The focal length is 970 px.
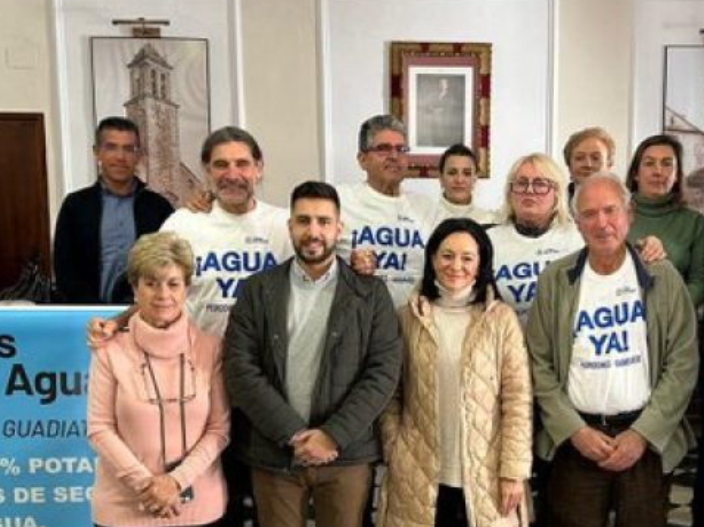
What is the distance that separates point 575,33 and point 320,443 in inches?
187

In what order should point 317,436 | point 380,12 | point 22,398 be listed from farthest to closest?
1. point 380,12
2. point 22,398
3. point 317,436

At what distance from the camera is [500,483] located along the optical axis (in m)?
2.63

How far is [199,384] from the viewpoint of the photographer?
262cm

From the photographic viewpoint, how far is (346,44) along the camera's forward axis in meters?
6.61

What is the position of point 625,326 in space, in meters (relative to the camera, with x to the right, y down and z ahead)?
(0.76, 0.17, 2.65)

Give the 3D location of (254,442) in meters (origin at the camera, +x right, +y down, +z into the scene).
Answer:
(-0.27, 0.49, 2.67)

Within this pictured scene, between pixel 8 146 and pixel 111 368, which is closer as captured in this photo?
pixel 111 368

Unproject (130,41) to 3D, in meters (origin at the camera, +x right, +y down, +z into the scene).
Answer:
(-1.41, -1.41, 6.62)

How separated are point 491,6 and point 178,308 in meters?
4.58

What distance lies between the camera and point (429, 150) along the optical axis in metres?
6.59

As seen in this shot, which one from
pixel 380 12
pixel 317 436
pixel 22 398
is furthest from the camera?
pixel 380 12

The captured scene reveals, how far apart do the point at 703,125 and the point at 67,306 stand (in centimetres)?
484

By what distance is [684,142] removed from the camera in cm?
650

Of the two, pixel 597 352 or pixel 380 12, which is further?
pixel 380 12

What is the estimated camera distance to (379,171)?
332cm

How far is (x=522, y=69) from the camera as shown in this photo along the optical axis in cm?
657

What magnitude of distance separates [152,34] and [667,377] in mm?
4850

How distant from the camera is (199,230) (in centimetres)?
304

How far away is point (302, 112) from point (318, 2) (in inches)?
28.1

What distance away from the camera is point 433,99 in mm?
6595

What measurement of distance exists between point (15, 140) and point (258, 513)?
462cm
